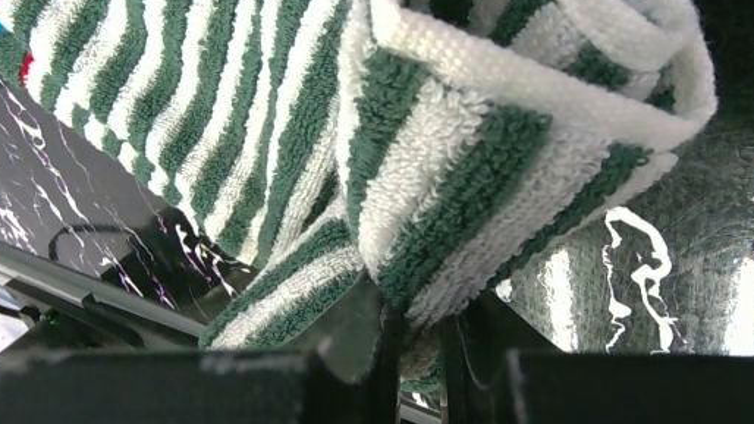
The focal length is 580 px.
1. How far apart are the jaw tips and the striped towel near (392, 47)?
7.9 cm in a straight line.
